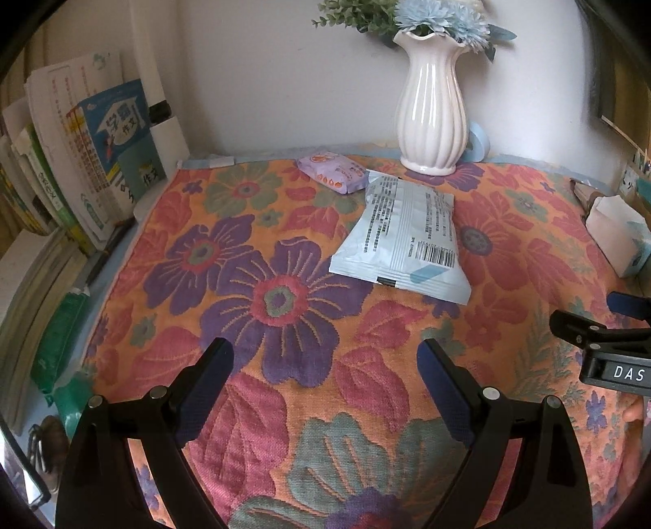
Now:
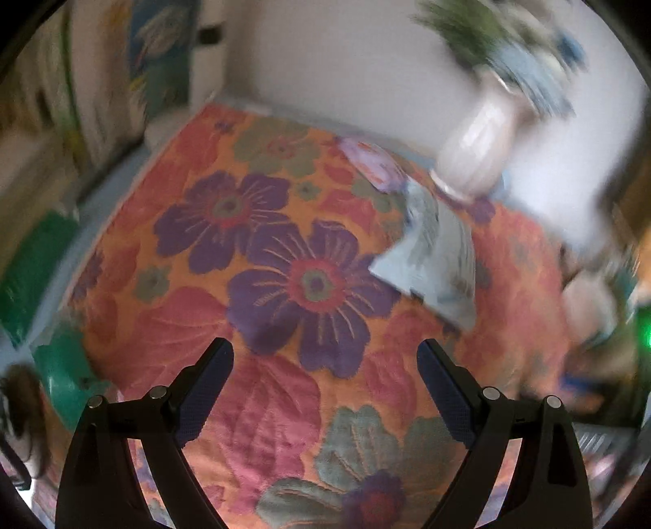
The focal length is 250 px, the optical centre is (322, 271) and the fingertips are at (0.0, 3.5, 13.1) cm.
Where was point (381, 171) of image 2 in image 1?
[338, 175]
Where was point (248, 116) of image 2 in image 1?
[213, 171]
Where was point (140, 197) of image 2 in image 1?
[132, 265]
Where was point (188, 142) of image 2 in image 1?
[164, 209]
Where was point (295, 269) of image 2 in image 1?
[258, 291]
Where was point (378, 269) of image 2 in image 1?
[335, 266]
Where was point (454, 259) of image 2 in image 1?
[421, 230]
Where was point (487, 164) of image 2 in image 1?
[445, 126]
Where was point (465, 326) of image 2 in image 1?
[459, 300]
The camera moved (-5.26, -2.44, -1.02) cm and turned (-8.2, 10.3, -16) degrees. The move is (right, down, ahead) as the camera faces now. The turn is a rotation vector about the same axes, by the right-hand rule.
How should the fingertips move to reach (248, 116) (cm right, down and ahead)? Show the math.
Same point in image 1: (213, 171)
Lens distortion: noticeable, but triangulation still works here
Without the rotation = (213, 171) rotated by (8.2, -10.3, 16) degrees = (187, 75)
Disparity in x = 187 - 248 = -61 px
Pixels from centre = 187 - 322 = -135 px
Depth = (focal length * move right - pixels from centre * move ahead) / disparity = (250 * (-5.26) - (-135) * (-1.02)) / (-61) = (-1315 - 137.7) / (-61) = -1452.7 / (-61) = 23.8 cm
Right of the camera: about -8.6 cm
Down from the camera: about -17.8 cm
From the fingertips = (right, down, depth) - fingertips = (-8.6, -17.8, 23.8) - (0.0, 3.5, 13.1) = (-8.6, -21.3, 10.7) cm
Between the fingers? no
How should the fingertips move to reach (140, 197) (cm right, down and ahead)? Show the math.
Same point in image 1: (132, 265)
Lens distortion: too large to triangulate
Depth: about 16.1 cm
Right of the camera: about -15.1 cm
Down from the camera: about -6.2 cm
From the fingertips = (right, down, depth) - fingertips = (-15.1, -6.2, 16.1) - (0.0, 3.5, 13.1) = (-15.1, -9.7, 3.0) cm
Between the fingers? no
